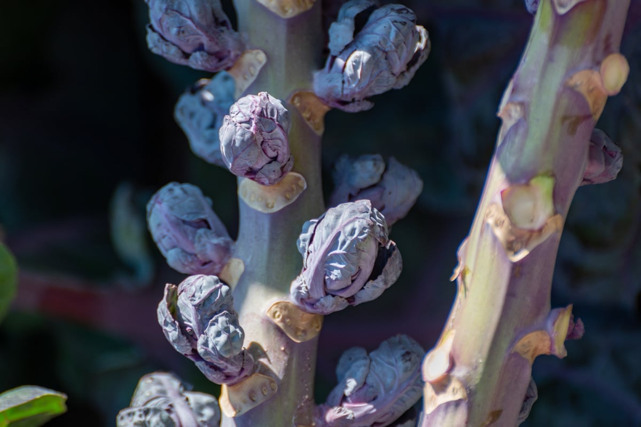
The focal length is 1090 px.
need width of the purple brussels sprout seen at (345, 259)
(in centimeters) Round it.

About 3 cm, judging by the image.

